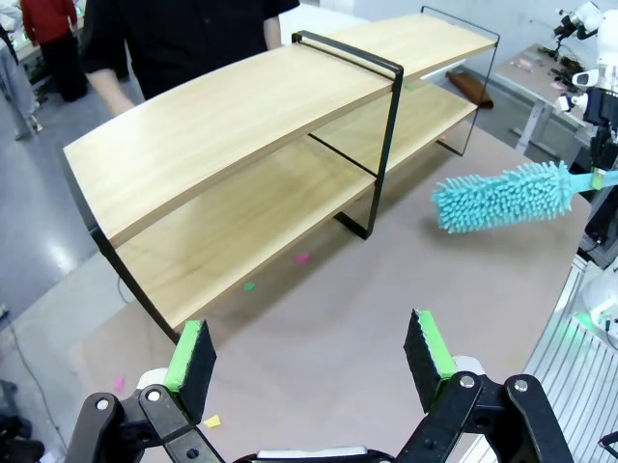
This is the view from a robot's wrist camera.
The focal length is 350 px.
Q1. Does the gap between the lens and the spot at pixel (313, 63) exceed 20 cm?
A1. yes

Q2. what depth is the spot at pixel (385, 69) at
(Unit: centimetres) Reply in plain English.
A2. About 42.9 cm.

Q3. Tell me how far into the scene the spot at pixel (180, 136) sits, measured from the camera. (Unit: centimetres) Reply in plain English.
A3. That's 34.9 cm.

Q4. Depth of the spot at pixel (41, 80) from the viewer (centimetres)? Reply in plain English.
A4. The depth is 270.7 cm.

